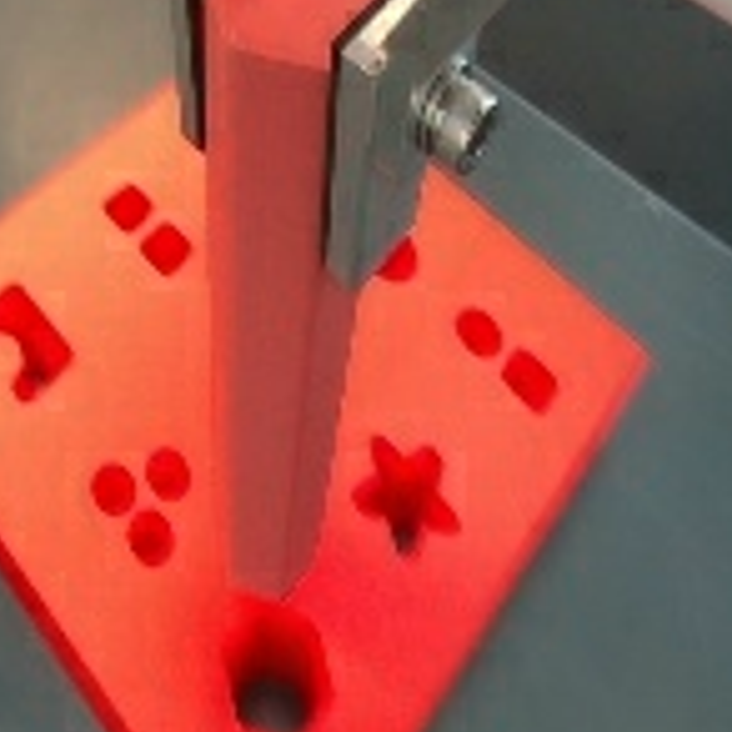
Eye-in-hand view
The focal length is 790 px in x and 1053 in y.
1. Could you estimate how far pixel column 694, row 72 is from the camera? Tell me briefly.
The camera is 16.6 inches from pixel column 694, row 72.
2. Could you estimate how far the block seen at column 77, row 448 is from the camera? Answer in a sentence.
The camera is 11.0 inches from the block seen at column 77, row 448.
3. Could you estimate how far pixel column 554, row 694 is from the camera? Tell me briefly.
The camera is 12.9 inches from pixel column 554, row 694.
